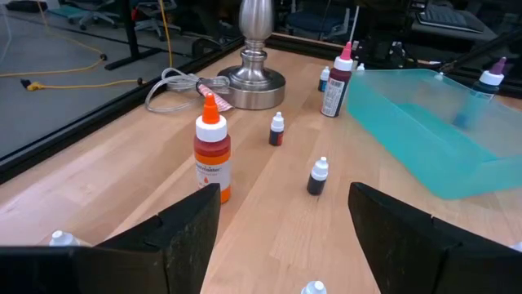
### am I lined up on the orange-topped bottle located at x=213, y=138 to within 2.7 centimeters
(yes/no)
no

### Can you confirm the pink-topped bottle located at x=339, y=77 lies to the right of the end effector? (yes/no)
yes

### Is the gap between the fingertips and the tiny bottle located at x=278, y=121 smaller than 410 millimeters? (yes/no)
yes

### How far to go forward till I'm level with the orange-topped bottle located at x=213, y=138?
126 millimeters

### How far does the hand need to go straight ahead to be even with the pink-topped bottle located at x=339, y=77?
330 millimeters

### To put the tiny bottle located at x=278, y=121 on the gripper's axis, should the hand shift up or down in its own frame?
down

